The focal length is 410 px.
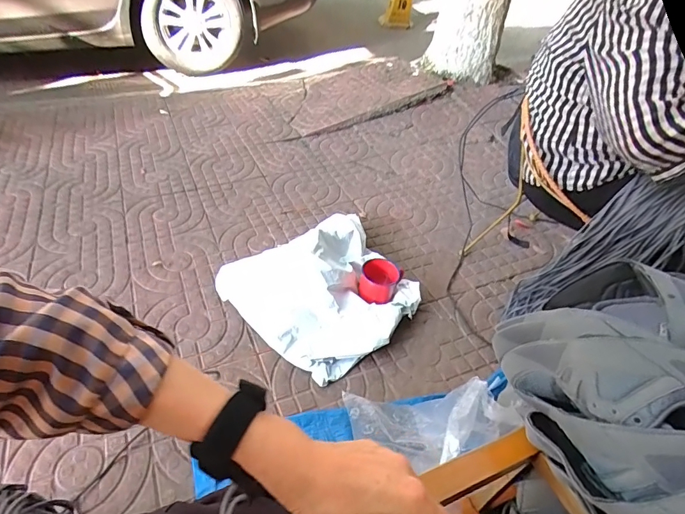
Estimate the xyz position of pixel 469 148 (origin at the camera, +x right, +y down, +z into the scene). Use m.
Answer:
(0.531, -0.458, 1.775)

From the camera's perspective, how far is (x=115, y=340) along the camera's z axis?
0.772ft

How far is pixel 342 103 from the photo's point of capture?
75.90 inches

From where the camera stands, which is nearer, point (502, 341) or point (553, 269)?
point (502, 341)

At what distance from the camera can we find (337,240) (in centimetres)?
111.4

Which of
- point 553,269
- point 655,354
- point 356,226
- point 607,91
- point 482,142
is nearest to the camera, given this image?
point 655,354

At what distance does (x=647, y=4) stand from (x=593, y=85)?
136 millimetres

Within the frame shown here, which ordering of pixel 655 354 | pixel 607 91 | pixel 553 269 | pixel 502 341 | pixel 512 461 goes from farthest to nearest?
pixel 553 269, pixel 607 91, pixel 502 341, pixel 512 461, pixel 655 354

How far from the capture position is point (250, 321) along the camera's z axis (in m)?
0.978

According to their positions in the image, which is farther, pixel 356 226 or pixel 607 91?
pixel 356 226

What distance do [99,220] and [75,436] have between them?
30.35 inches

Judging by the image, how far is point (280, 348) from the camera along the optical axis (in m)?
0.908

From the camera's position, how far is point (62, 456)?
0.705 meters

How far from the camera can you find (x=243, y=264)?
3.311ft

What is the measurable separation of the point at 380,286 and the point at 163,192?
0.863 meters

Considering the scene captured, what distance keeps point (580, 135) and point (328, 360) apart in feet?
2.274

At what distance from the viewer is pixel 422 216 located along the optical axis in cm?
141.4

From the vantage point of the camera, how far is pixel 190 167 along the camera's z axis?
152.3 cm

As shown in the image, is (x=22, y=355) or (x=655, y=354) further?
(x=655, y=354)

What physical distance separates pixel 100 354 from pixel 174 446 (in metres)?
0.630

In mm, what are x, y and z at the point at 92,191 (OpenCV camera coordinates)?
(-900, -235, 1377)

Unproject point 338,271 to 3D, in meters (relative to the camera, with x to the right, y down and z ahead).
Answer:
(-0.012, 0.036, 1.029)

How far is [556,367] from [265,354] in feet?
2.020
